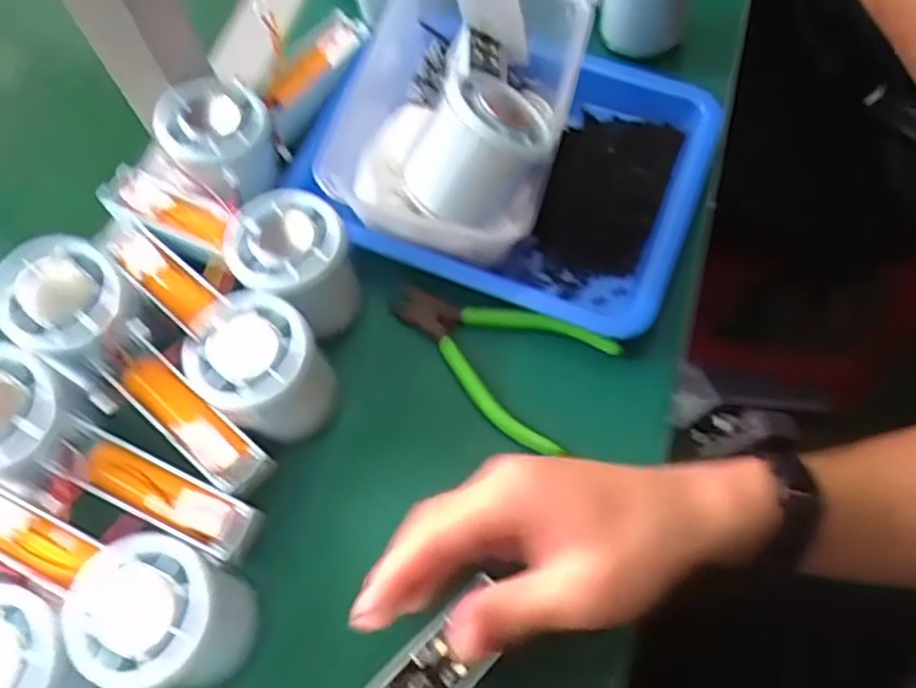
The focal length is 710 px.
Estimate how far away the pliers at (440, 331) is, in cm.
37.4
